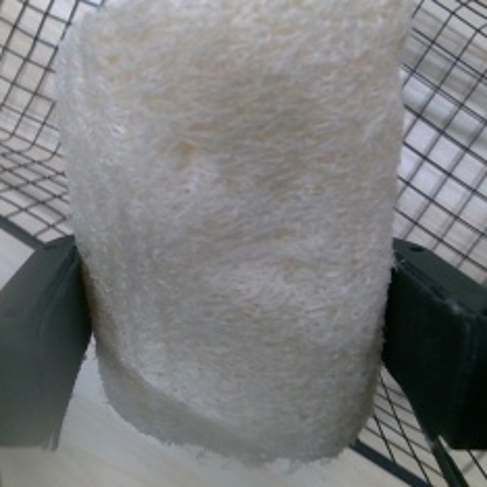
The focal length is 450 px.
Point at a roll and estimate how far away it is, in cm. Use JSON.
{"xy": [229, 219], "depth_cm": 6.7}
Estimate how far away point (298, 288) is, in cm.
7.0
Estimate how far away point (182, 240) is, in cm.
6.9
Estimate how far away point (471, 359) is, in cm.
6.7
